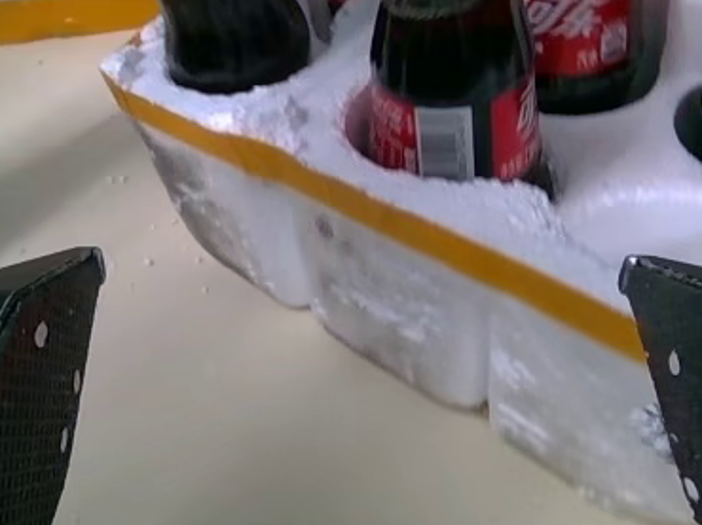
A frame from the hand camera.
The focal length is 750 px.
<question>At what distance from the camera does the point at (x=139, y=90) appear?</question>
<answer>approx. 10.2 inches</answer>
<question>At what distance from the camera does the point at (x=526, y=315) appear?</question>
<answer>approx. 7.9 inches</answer>
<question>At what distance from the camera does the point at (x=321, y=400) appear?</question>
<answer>approx. 11.4 inches</answer>
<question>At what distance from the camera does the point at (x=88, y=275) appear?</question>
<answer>approx. 3.6 inches</answer>
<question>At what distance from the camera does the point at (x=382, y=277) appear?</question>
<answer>approx. 9.3 inches</answer>
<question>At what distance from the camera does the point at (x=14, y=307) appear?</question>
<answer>approx. 2.8 inches</answer>
